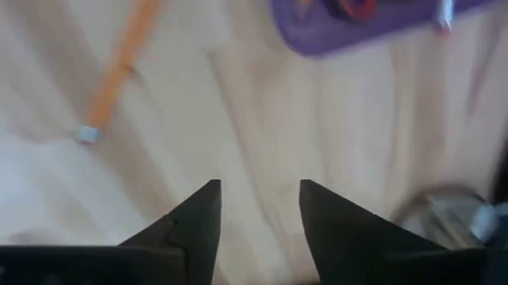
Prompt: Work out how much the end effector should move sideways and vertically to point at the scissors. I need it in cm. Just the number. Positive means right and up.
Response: (+6.6, +7.1)

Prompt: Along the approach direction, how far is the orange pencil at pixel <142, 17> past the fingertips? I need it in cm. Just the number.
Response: 9.8

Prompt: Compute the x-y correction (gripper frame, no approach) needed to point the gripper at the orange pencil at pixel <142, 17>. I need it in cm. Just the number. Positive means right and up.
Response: (-6.9, +6.8)

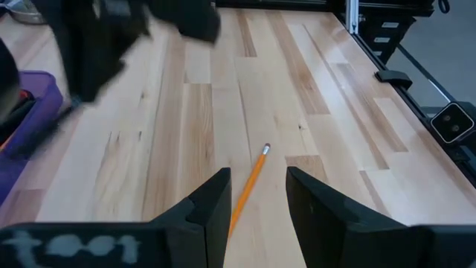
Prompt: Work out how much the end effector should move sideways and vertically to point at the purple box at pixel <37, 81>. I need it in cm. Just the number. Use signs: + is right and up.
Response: (-27.6, +1.7)

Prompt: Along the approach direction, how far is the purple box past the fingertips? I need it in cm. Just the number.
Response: 22.0

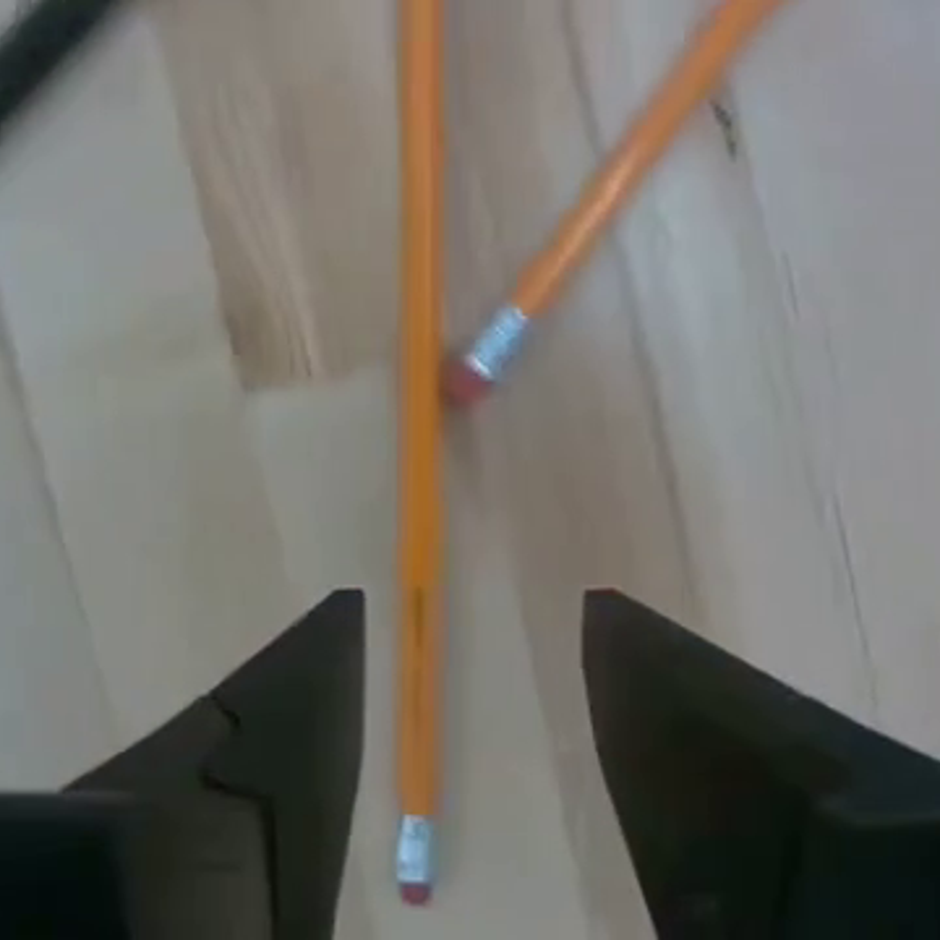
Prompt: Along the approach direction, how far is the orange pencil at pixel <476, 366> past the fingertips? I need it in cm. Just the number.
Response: 6.6

